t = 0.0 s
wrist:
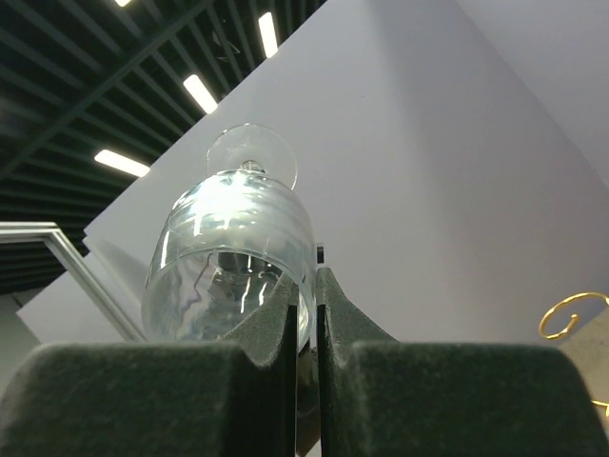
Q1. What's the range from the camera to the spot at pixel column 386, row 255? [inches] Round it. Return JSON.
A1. {"value_in": 34}

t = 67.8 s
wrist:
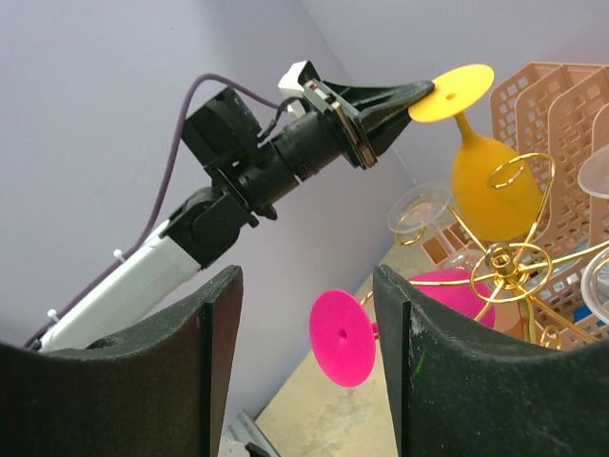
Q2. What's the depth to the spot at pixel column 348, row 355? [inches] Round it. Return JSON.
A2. {"value_in": 11}

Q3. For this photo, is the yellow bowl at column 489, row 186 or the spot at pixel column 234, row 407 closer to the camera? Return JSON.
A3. {"value": "yellow bowl at column 489, row 186"}

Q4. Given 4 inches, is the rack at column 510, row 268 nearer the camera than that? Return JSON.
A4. {"value": false}

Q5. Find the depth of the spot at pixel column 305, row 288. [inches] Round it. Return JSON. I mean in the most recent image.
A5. {"value_in": 35}

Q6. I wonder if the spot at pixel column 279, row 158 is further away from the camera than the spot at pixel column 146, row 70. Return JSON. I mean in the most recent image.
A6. {"value": false}

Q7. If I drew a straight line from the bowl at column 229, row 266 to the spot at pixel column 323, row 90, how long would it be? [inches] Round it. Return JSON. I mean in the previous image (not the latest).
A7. {"value_in": 30}

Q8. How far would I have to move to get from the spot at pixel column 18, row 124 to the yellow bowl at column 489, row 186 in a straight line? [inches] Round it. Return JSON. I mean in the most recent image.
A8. {"value_in": 29}

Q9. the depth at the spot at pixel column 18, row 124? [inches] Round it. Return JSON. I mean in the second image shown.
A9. {"value_in": 25}

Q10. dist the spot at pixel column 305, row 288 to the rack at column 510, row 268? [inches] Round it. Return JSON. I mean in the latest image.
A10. {"value_in": 26}

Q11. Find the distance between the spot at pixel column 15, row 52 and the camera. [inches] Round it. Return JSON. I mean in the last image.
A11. {"value_in": 25}

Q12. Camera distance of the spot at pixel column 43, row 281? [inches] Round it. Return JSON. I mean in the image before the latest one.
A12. {"value_in": 129}

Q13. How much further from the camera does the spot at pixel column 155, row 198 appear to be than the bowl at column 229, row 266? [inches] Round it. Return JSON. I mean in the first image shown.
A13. {"value_in": 28}

